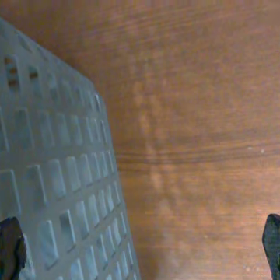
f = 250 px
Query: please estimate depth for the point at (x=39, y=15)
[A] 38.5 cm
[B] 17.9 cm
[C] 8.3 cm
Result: A
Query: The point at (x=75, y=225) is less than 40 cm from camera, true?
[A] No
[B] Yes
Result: B
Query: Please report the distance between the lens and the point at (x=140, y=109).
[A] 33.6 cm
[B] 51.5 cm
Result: A
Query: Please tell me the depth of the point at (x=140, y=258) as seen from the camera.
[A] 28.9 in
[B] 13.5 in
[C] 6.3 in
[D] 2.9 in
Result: B
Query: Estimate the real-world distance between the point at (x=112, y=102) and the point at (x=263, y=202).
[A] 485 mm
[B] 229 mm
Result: B
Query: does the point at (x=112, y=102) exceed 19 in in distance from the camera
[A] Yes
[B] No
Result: B
